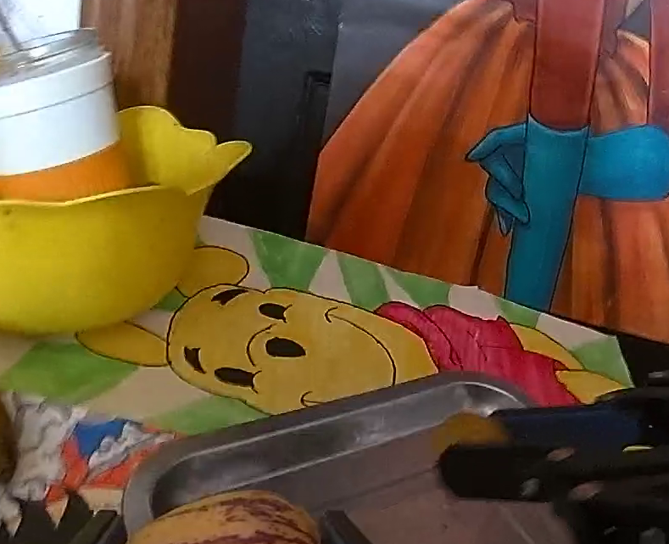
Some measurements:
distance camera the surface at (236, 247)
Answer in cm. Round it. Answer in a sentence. Looking through the camera, the surface at (236, 247) is about 46 centimeters away.
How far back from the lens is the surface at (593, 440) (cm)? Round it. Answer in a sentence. The surface at (593, 440) is at a depth of 20 centimeters.
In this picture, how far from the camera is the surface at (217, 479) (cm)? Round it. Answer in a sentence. The depth at the surface at (217, 479) is 24 centimeters.
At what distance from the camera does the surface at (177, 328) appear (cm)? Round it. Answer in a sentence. The camera sees the surface at (177, 328) at a depth of 37 centimeters.
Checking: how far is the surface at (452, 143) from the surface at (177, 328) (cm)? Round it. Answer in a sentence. As the crow flies, the surface at (452, 143) to the surface at (177, 328) is 42 centimeters.
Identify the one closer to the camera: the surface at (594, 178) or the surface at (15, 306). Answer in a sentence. Between the surface at (594, 178) and the surface at (15, 306), the one that comes first in depth is the surface at (15, 306).
